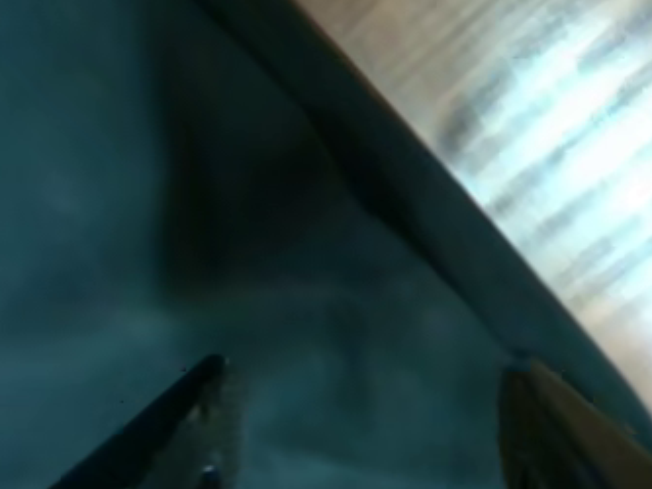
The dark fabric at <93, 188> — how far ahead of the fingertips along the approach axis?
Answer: 3.6 cm
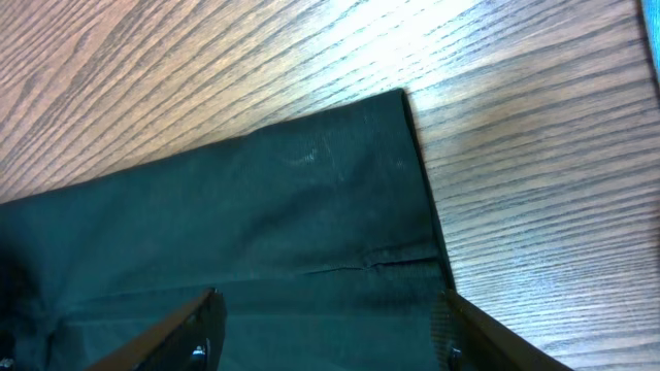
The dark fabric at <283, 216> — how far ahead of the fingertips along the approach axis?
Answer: 12.0 cm
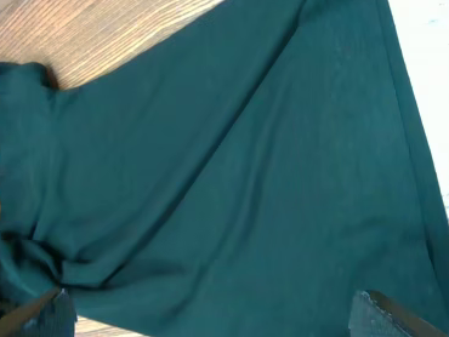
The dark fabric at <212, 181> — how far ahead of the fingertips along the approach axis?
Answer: 28.2 cm
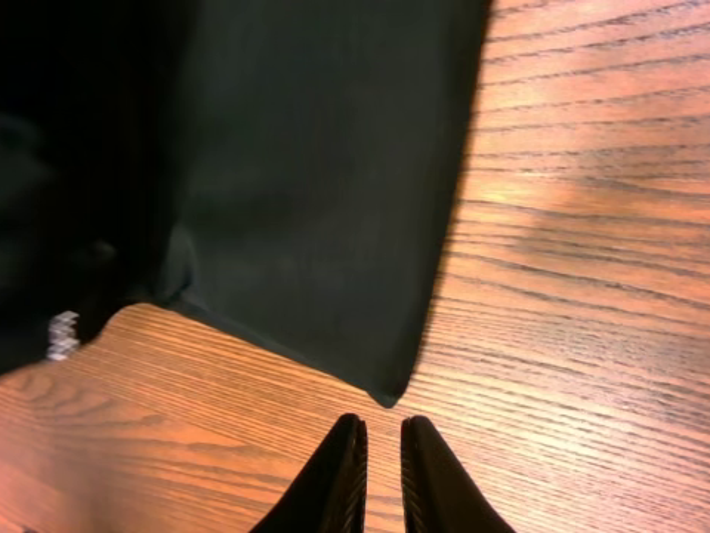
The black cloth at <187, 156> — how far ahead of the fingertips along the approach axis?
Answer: 15.8 cm
